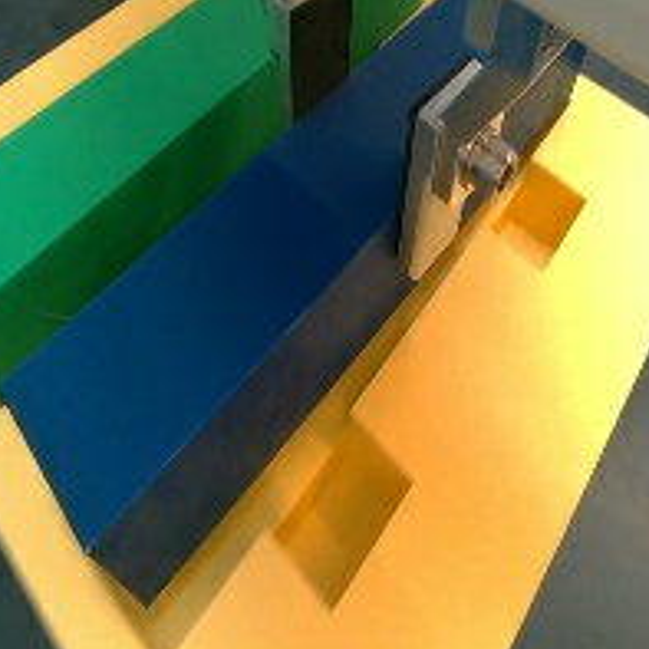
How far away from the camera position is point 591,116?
19.6 centimetres

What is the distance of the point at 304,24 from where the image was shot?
0.417 ft

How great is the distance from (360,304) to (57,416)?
73 mm

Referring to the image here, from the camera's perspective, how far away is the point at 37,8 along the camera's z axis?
0.278m

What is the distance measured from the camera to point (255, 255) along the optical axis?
0.121m

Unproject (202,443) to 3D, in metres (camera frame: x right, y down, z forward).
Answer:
(-0.025, 0.018, 0.106)

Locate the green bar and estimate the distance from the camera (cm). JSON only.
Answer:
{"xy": [87, 166], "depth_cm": 14.7}

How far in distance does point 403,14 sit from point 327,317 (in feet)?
0.456

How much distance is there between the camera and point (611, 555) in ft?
0.601

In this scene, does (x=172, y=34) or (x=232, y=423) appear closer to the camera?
(x=232, y=423)

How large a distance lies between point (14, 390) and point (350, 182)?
0.272 feet

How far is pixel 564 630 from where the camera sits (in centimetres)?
17.4

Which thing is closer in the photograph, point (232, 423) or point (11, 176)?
point (232, 423)

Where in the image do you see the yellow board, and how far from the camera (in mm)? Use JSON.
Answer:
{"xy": [578, 429], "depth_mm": 145}

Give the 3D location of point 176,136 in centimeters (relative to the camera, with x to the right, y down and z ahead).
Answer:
(-4.4, -4.2, 15.2)

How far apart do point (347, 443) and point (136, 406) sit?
0.072m

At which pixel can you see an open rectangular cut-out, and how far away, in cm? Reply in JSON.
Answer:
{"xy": [350, 508], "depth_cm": 16.1}

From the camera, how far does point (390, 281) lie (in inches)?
5.70

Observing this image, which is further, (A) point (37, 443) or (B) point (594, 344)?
(B) point (594, 344)

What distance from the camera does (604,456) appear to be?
0.649 feet
